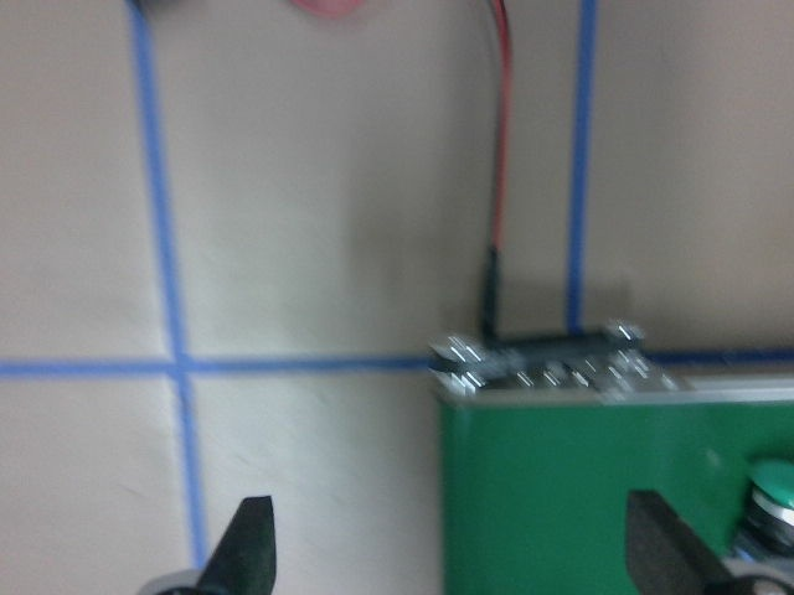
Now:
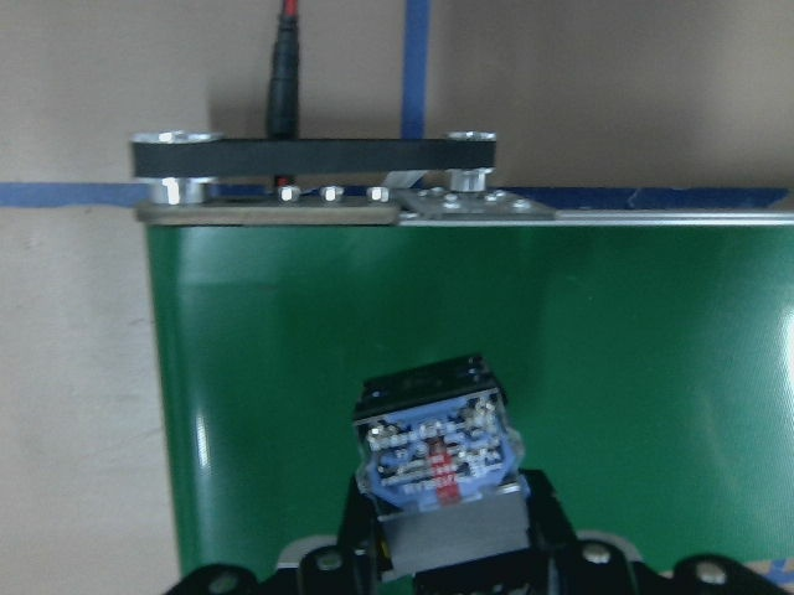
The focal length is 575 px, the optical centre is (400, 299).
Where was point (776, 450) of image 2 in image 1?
out of view
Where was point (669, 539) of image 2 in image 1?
out of view
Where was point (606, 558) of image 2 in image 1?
on the gripper
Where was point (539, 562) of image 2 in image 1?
on the gripper
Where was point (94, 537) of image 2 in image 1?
out of view
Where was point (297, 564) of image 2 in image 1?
on the gripper
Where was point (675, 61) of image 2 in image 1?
out of view
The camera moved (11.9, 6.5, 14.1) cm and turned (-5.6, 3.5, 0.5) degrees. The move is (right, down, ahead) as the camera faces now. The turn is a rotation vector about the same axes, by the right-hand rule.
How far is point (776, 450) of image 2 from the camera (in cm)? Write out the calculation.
In image 1: out of view, so can't triangulate
Estimated depth ≈ 22.6 cm
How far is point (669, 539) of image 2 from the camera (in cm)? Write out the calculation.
In image 1: out of view, so can't triangulate
Estimated depth ≈ 22.9 cm
